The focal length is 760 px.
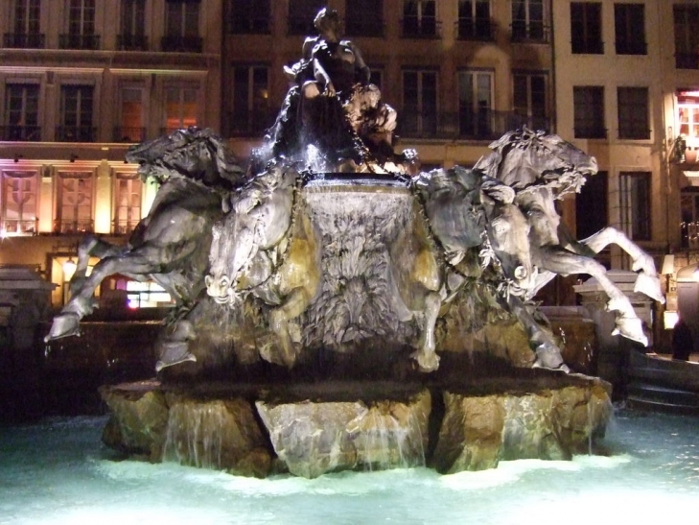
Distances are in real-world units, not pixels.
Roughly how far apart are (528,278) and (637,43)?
29.1 metres

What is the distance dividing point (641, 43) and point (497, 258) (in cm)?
2896

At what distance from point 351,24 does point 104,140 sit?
11242 millimetres

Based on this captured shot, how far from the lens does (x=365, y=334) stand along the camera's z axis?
8.86m

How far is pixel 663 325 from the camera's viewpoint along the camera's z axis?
22526 mm

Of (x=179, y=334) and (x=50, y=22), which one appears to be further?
(x=50, y=22)

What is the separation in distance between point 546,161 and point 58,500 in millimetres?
6435

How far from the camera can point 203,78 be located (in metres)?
31.0

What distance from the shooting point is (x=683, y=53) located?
106 ft

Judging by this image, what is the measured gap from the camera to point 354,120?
35.9 feet

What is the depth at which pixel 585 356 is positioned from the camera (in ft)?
43.9

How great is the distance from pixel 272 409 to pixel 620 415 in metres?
6.56

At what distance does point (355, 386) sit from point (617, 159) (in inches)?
1059

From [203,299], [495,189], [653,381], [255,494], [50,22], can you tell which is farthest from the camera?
[50,22]

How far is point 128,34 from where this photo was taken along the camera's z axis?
3135cm

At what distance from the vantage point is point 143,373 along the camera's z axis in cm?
1309

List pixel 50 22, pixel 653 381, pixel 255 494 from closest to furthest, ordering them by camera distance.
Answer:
pixel 255 494
pixel 653 381
pixel 50 22

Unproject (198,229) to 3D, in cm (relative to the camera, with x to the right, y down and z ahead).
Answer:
(-175, -38, 877)

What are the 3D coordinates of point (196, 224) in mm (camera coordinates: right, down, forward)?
(-1771, -443, 8759)

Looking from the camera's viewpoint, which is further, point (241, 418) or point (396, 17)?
point (396, 17)

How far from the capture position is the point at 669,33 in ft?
106

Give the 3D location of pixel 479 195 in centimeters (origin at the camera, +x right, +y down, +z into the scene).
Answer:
(132, -68, 766)

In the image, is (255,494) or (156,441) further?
(156,441)
